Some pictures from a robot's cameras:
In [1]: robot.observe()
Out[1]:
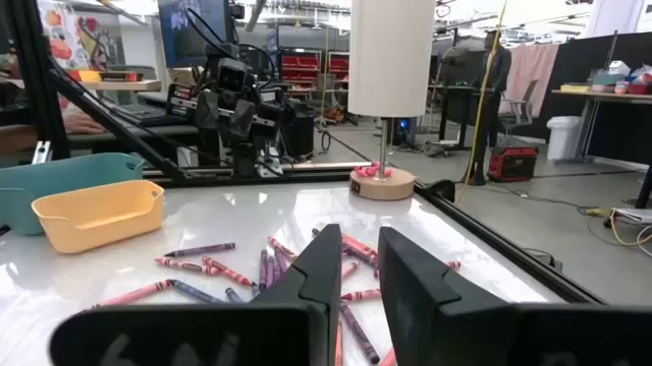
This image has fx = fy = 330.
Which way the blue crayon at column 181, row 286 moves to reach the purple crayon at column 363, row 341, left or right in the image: right.
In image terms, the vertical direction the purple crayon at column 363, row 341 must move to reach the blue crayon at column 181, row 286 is up.
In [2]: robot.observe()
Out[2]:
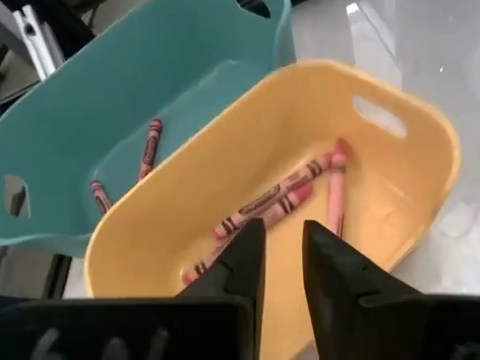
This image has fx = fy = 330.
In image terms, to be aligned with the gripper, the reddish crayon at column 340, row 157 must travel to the left.
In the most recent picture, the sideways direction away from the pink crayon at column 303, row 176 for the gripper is left.
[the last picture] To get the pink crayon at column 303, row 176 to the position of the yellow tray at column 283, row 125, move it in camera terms 1.2 centimetres left, 3.0 centimetres up and 0.0 centimetres forward.
